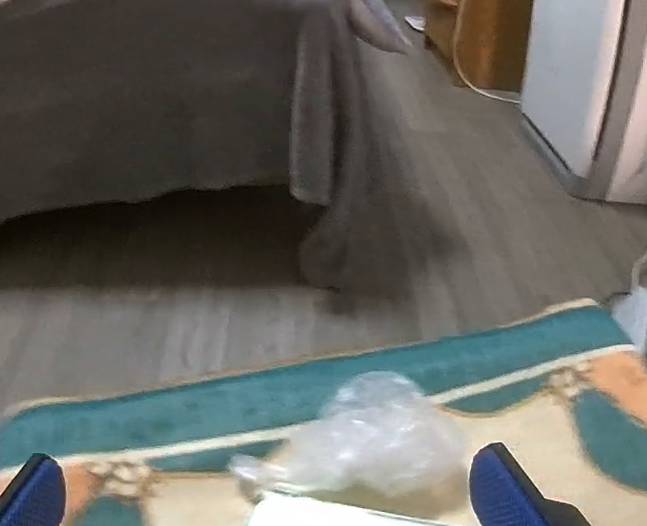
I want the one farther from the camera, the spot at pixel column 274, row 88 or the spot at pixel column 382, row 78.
Checking the spot at pixel column 274, row 88 against the spot at pixel column 382, row 78, the farther from the camera turns out to be the spot at pixel column 382, row 78.
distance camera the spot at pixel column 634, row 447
In this image, the depth of the spot at pixel column 634, row 447 is roughly 30.1 centimeters.
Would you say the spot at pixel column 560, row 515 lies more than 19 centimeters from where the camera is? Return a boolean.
False
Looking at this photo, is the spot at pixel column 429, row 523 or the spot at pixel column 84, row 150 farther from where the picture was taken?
Of the pair the spot at pixel column 429, row 523 and the spot at pixel column 84, row 150, the one farther out is the spot at pixel column 84, row 150.
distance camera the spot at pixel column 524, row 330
Along the camera's viewing axis, the spot at pixel column 524, row 330 is 38.1 centimeters out.
